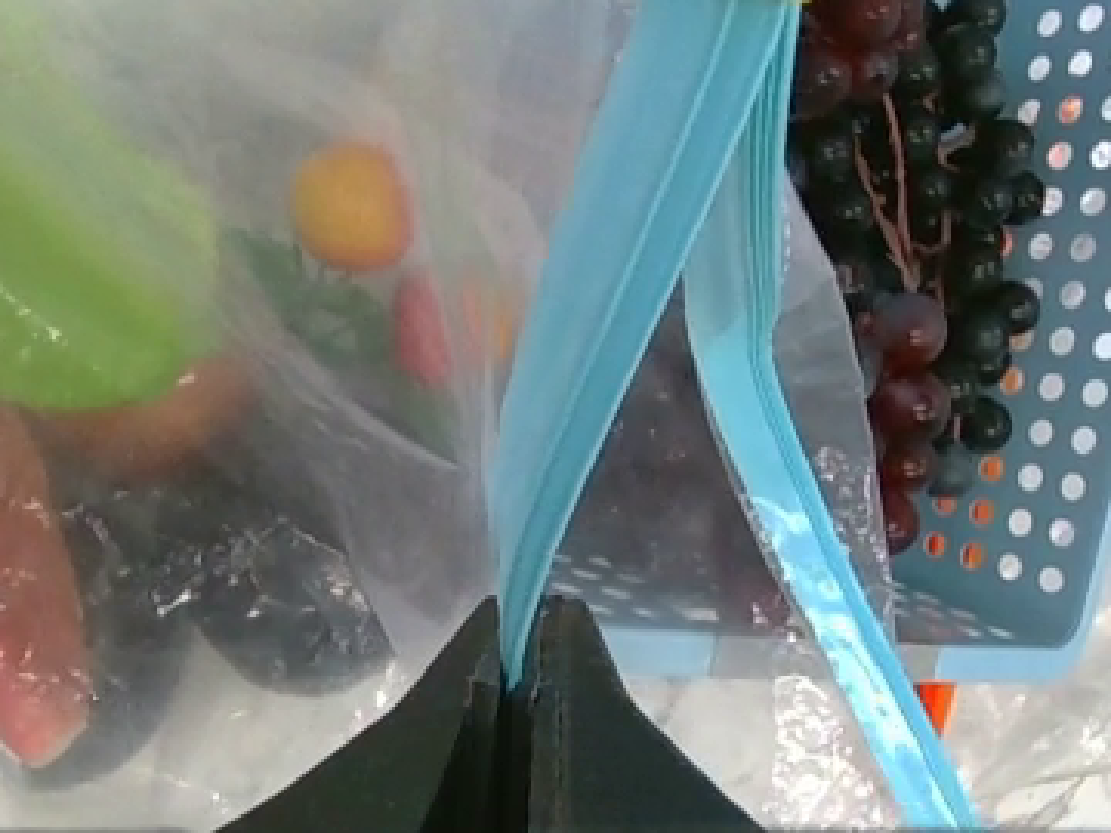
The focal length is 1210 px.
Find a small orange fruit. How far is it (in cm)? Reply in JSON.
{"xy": [331, 211], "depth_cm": 28.8}
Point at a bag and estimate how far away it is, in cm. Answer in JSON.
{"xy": [118, 192], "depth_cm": 27.7}
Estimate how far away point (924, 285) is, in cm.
38.4
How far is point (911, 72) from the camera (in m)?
0.355
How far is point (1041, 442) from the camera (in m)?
0.388
